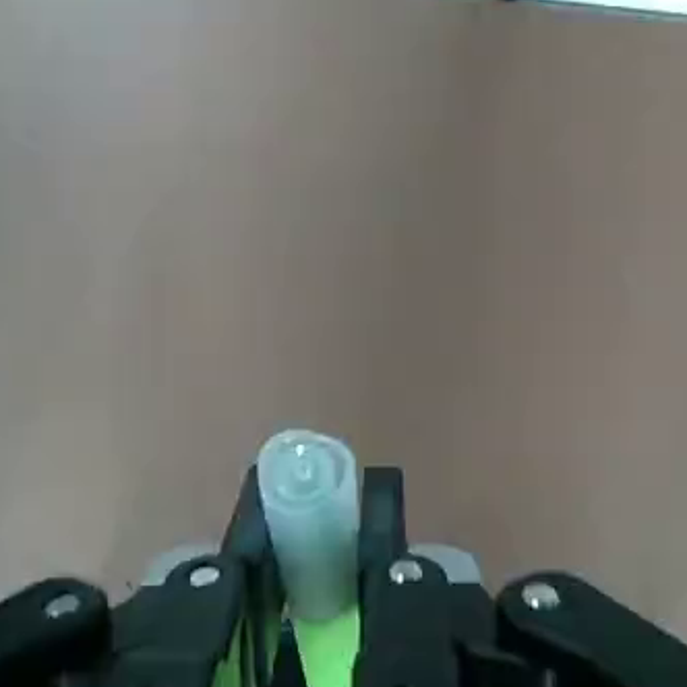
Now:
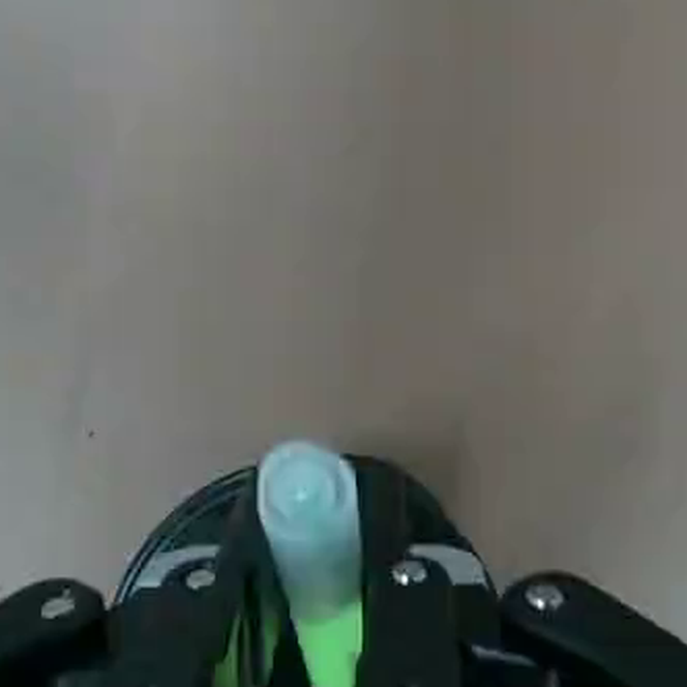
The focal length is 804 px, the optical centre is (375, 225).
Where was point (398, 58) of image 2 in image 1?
[386, 260]
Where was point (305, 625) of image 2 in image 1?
moved
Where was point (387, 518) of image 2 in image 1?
on the gripper
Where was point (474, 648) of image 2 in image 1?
on the gripper
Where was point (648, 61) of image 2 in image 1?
[589, 262]
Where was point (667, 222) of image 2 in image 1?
[606, 398]
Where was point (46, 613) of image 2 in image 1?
on the gripper
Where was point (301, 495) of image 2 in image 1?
moved
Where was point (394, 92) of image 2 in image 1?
[383, 288]
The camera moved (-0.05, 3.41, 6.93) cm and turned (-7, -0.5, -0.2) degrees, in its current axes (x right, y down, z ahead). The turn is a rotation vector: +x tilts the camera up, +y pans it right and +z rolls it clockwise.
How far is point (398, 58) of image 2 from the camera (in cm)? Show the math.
Same point in image 1: (386, 260)
Lens distortion: small
With the camera's turn undone = (386, 260) rotated by (7, 0.5, 0.2) degrees = (393, 162)
Shift in y = 162 − 58 = 104 px
Pixels from centre = 162 − 225 = -63 px
Depth = (focal length × move down − pixels from centre × move ahead) / shift = (804 × 3.41 − (-63) × 6.93) / 104 = (2741.64 − (-436.59)) / 104 = 3178.23 / 104 = 30.6 cm
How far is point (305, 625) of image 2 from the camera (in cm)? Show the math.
Same point in image 1: it moved, so can't triangulate
Estimated depth ≈ 13.2 cm
